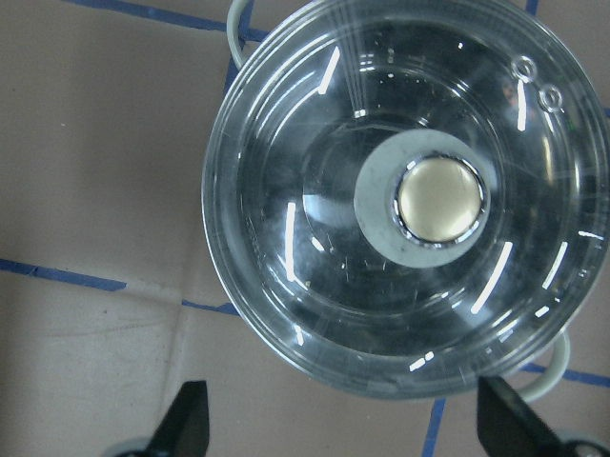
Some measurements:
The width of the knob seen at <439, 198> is 6.4 centimetres.
